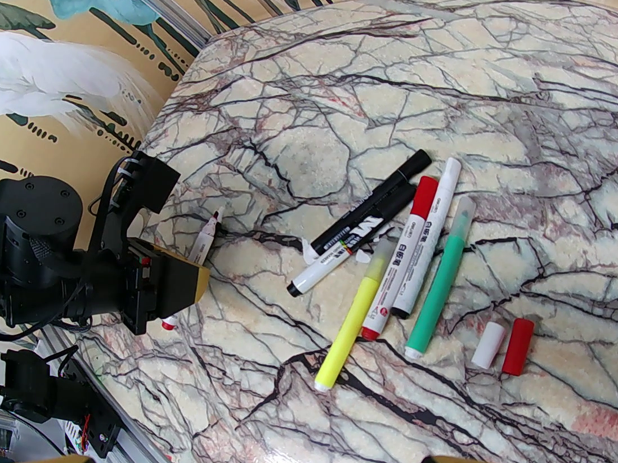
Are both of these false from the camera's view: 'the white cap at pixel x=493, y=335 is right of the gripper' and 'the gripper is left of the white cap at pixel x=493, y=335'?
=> no
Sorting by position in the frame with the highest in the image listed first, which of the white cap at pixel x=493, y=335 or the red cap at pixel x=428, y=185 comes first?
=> the red cap
